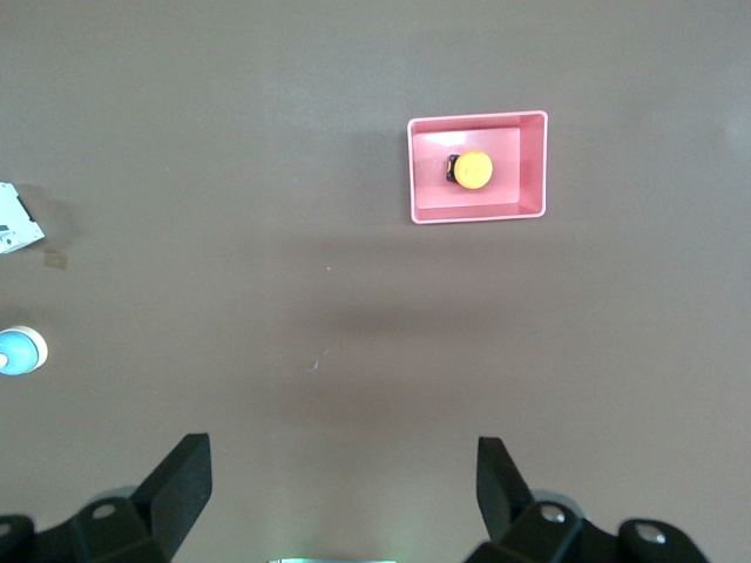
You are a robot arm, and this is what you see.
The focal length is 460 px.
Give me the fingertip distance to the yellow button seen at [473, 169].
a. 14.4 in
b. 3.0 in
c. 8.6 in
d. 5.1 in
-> a. 14.4 in
